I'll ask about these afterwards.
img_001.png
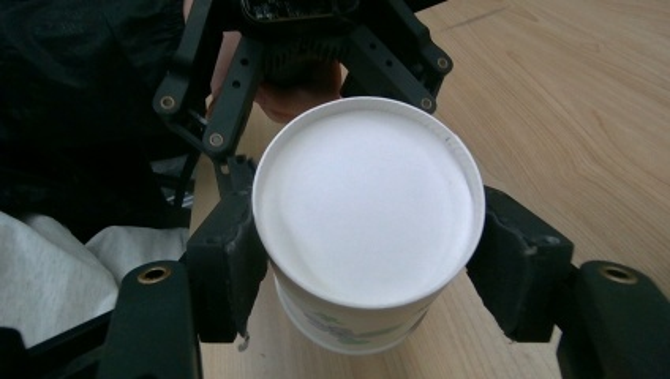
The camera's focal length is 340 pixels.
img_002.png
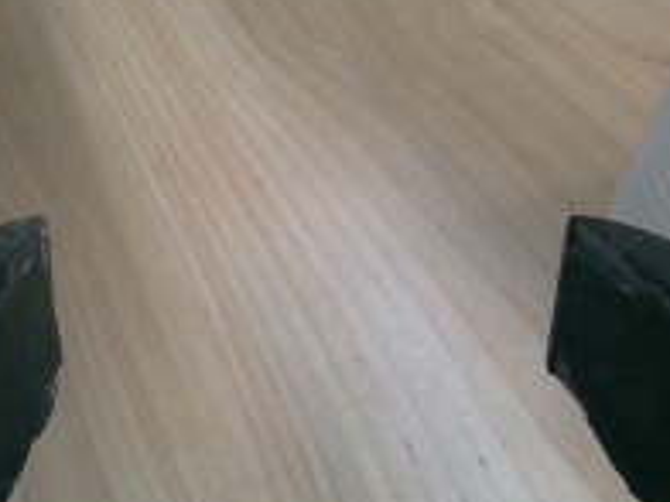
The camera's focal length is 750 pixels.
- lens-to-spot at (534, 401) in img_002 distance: 19.0 centimeters.
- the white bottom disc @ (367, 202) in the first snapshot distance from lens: 7.9 centimeters.
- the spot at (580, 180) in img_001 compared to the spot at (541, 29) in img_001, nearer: The spot at (580, 180) in img_001.
